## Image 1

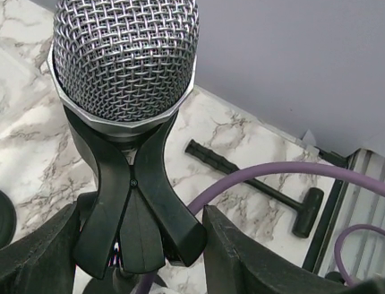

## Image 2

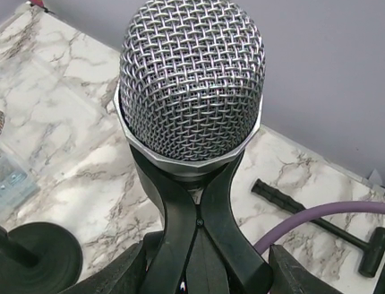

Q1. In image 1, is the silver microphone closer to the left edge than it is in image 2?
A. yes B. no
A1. A

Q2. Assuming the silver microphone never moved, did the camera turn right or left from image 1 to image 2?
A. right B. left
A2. B

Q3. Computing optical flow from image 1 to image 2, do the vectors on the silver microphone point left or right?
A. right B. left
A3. A

